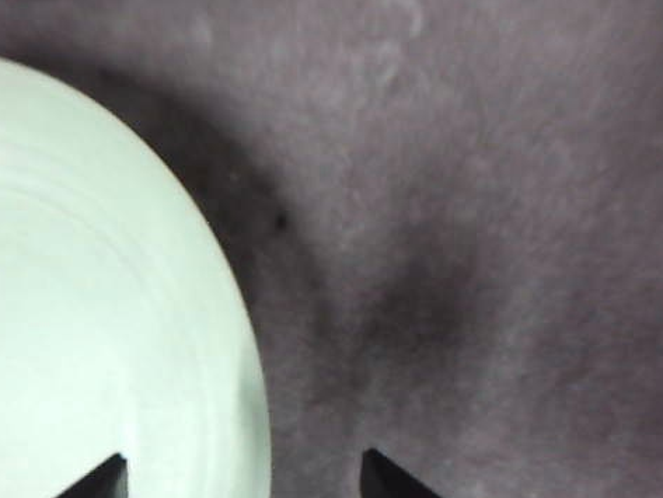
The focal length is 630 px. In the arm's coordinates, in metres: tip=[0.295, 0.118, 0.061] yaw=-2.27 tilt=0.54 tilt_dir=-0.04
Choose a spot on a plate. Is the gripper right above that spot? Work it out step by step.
Plate: at (16, 309)
Going straight down, the gripper lands at: (272, 458)
Gap right in the image ≈ -0.081 m
Gap up in the image ≈ 0.035 m
Image right, in the arm's axes = (cos(yaw), sin(yaw)) = (cos(-2.27), sin(-2.27)) = (-0.644, -0.765)
Image up, in the arm's axes = (-sin(yaw), cos(yaw)) = (0.765, -0.644)
Move = gap right · image right + gap up · image up = -0.081 · (-0.644, -0.765) + 0.035 · (0.765, -0.644) = (0.079, 0.039) m
Goal = tip + move = (0.295, 0.118) + (0.079, 0.039) = (0.374, 0.157) m
Length of the move = √(0.079² + 0.039²) = 0.088 m
Lined up (within 0.02 m)? 0.088 ≥ 0.02, so no
